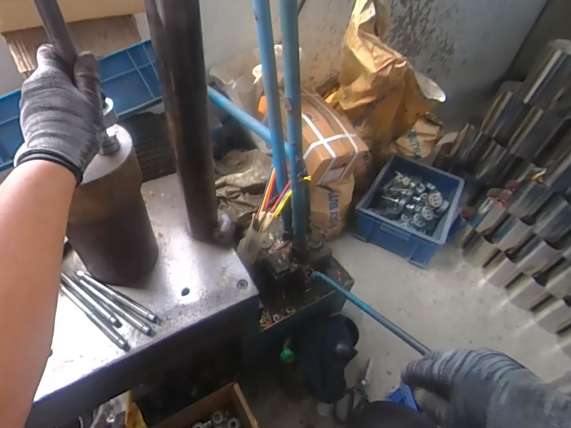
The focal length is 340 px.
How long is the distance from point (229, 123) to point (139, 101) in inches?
18.24

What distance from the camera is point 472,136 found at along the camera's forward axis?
1280 mm

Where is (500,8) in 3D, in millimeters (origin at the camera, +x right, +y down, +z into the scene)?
(942, -910, 1550)

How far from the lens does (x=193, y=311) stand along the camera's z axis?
575 millimetres

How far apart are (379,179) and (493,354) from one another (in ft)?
3.212

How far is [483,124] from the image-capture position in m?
1.231

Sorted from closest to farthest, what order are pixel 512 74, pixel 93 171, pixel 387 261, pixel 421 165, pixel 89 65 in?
pixel 89 65, pixel 93 171, pixel 387 261, pixel 421 165, pixel 512 74

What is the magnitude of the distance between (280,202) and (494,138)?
3.027 feet

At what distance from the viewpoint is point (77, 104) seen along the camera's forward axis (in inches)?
13.38

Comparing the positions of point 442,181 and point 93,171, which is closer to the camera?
point 93,171

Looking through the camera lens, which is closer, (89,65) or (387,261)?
(89,65)

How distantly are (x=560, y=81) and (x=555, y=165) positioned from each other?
10.68 inches

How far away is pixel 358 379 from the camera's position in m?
0.930

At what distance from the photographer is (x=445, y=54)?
1647mm

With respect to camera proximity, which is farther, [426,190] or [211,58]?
[426,190]

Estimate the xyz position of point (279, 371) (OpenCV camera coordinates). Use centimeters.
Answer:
(-1.8, 43.4, 92.5)

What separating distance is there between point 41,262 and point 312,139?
89.0 cm

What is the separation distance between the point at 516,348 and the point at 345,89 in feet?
3.232

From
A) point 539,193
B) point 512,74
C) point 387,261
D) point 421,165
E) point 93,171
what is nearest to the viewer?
point 93,171

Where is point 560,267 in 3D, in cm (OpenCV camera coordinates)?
(76.5, 15.0, 99.2)

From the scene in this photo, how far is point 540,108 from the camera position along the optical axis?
3.524 feet

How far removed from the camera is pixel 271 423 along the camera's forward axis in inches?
34.25

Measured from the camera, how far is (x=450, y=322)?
1.066 meters
